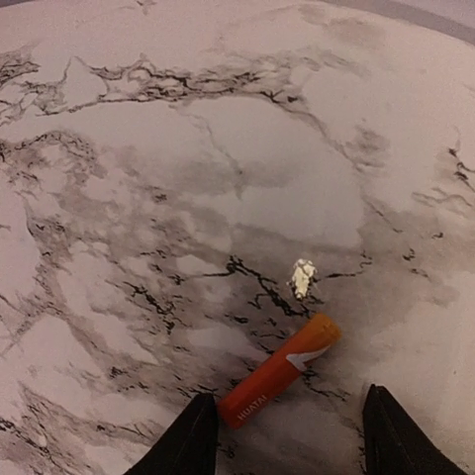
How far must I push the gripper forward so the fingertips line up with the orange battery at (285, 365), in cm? 0.5
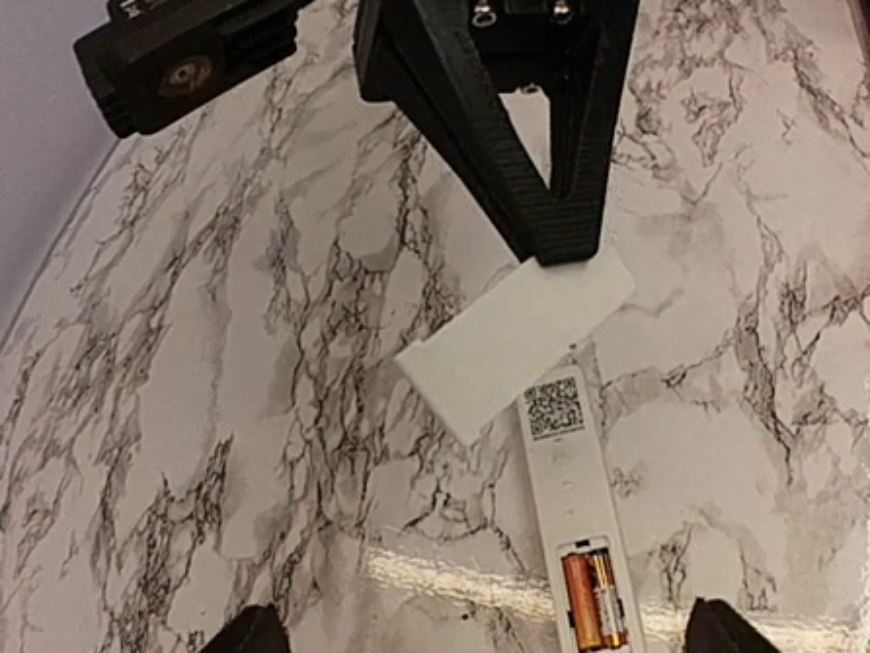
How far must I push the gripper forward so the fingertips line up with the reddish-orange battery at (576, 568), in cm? 13.7
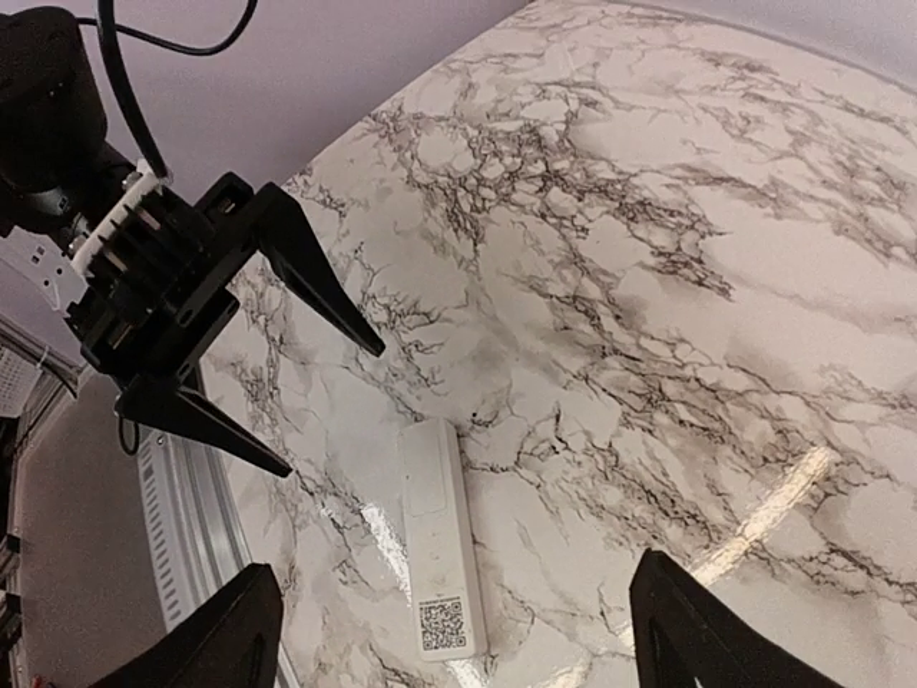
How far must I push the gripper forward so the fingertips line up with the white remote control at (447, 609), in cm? 8.9
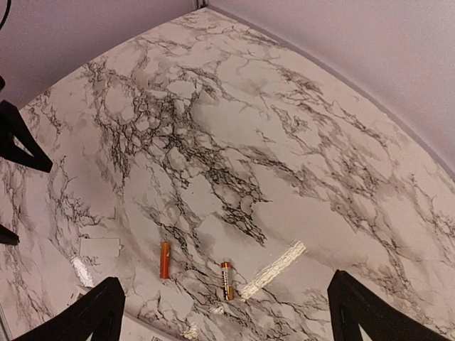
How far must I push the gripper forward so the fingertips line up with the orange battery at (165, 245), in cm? 14.4
